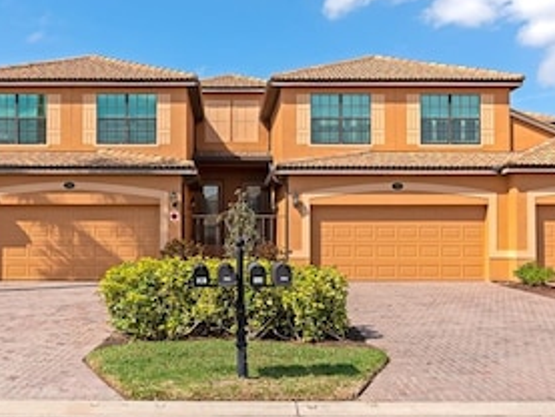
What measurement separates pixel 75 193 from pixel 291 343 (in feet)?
43.9

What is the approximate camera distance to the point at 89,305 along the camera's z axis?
53.4 ft

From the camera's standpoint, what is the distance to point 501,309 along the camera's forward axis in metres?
16.5

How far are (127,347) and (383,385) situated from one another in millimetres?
3560

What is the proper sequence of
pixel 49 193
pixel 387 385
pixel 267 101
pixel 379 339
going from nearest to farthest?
1. pixel 387 385
2. pixel 379 339
3. pixel 49 193
4. pixel 267 101

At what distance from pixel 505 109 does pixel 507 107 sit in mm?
83

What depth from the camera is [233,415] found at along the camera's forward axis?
7509mm

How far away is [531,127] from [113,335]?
18.3 metres

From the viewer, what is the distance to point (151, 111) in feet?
79.7

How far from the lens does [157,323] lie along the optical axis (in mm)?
11514

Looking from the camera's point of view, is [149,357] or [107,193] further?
[107,193]

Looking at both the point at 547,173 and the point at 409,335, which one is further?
the point at 547,173

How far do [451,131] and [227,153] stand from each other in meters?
8.03

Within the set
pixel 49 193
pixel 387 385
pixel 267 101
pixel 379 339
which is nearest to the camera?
pixel 387 385

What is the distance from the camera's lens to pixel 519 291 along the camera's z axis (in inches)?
808

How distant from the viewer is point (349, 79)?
81.2ft

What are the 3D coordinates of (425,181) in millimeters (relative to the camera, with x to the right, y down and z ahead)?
(4208, -792, 23628)

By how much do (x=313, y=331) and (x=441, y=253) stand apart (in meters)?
13.1

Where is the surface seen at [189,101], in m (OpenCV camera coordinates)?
(-2.75, -3.33, 24.81)

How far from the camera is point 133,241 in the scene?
23174 mm

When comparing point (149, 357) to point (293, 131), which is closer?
point (149, 357)

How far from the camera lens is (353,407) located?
7.89 meters

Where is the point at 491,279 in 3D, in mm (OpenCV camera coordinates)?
(5982, 1979, 23521)
